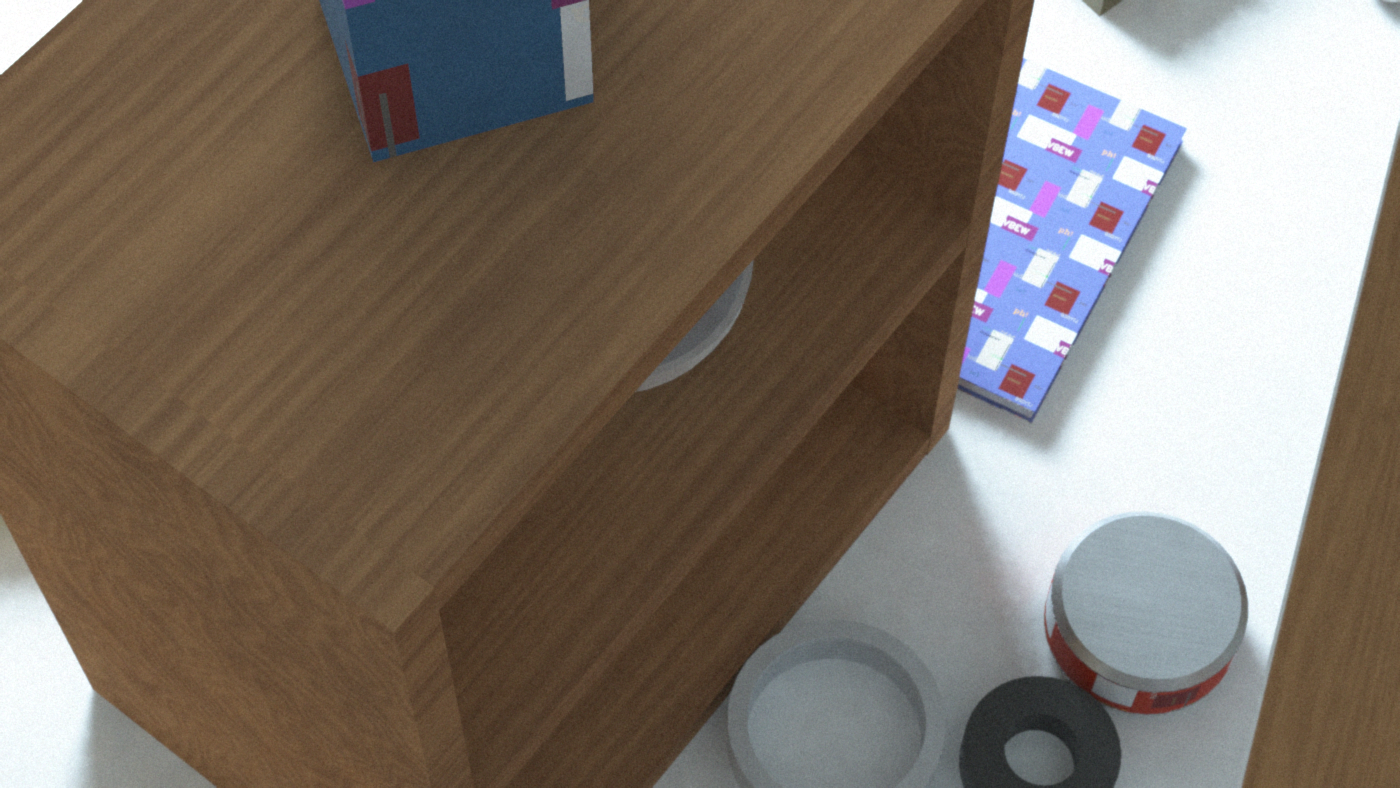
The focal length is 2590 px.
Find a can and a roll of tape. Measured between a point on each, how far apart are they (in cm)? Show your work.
Can: at (1145, 612), depth ≈ 111.0 cm
Roll of tape: at (843, 647), depth ≈ 112.5 cm
Offset in the image plane ≈ 13.0 cm
Depth offset = 112.5 - 111.0 = 1.5 cm
Distance = √(offset in the image plane² + depth offset²) = √(13.0² + 1.5²) = 13.1 cm
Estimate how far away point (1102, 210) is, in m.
1.235
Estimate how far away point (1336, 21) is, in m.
1.304
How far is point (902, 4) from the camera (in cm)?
83.8
